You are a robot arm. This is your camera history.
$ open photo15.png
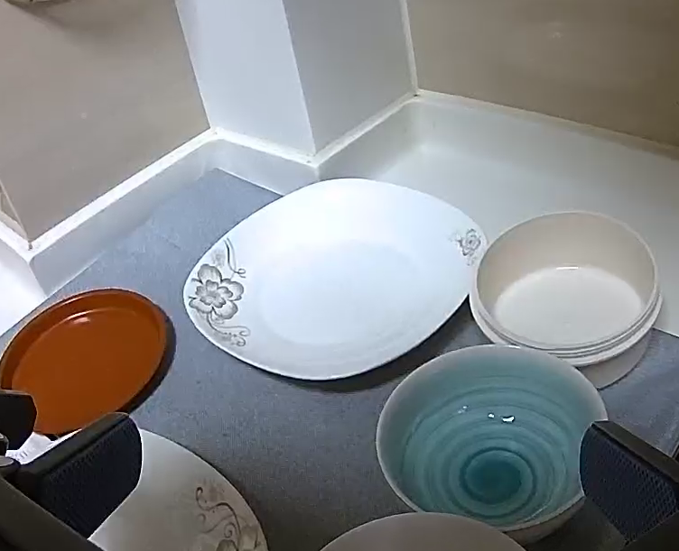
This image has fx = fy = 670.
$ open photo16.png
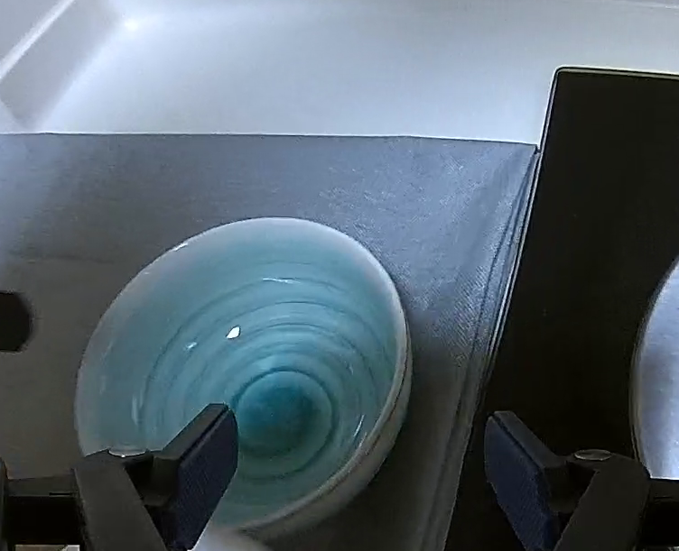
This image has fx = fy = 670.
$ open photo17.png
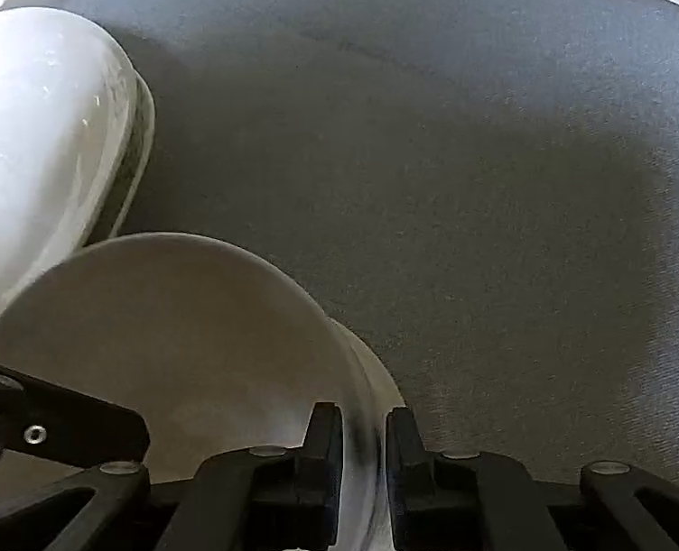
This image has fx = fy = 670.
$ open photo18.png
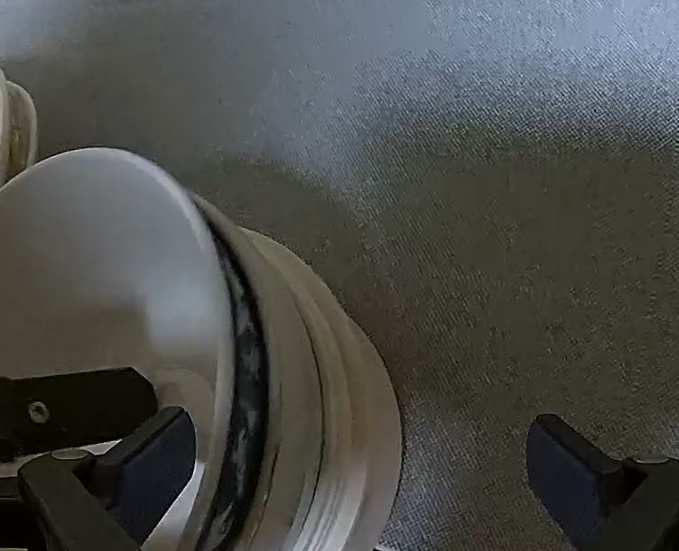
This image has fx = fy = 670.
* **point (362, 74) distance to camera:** 23.1 centimetres
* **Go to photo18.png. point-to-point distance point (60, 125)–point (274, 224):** 14.7 centimetres
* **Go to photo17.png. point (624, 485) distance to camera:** 8.2 centimetres
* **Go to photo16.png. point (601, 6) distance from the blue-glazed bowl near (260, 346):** 28.4 centimetres
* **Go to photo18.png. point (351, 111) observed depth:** 22.8 centimetres
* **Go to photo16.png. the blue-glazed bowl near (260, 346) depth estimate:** 27.3 centimetres
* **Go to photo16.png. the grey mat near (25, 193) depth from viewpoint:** 40.1 centimetres
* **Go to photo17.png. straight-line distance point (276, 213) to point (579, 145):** 13.0 centimetres
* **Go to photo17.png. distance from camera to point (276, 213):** 29.1 centimetres
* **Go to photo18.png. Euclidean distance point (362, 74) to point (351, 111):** 1.5 centimetres
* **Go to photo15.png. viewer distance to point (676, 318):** 42.2 centimetres
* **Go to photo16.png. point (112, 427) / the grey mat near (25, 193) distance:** 22.3 centimetres
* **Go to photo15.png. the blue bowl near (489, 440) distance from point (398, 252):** 19.3 centimetres
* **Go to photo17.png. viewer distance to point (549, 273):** 24.3 centimetres
